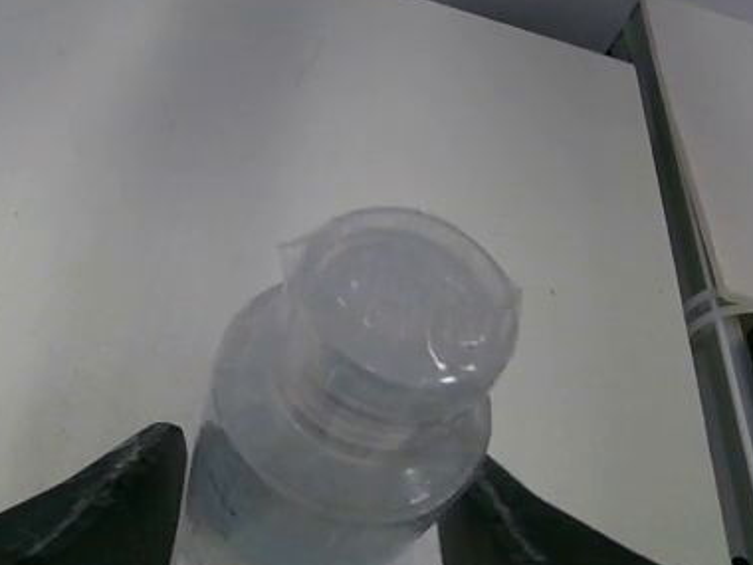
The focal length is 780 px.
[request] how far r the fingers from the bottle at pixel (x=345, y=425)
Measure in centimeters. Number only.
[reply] 5.6
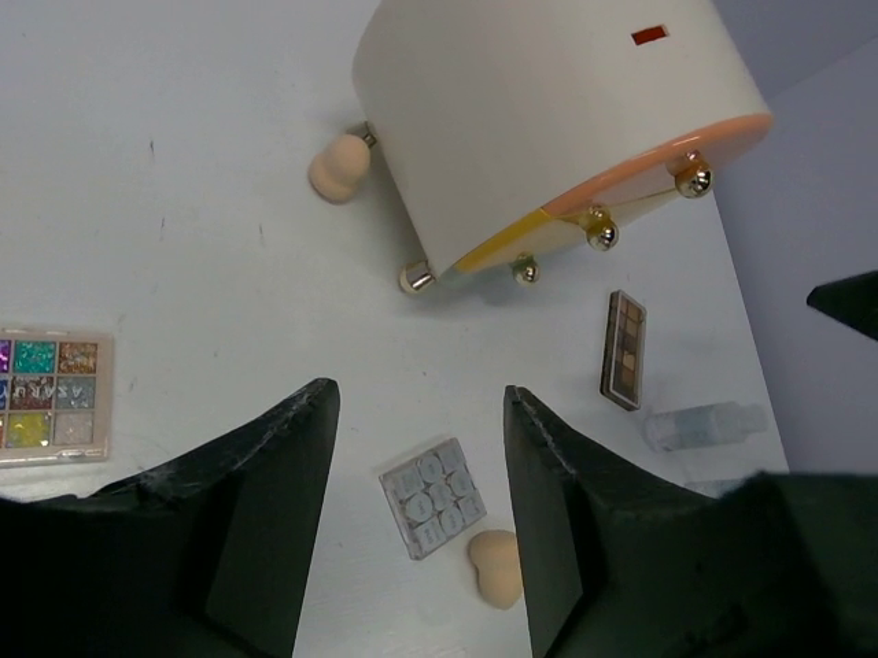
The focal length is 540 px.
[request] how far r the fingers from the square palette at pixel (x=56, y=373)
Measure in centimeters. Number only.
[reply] 24.2
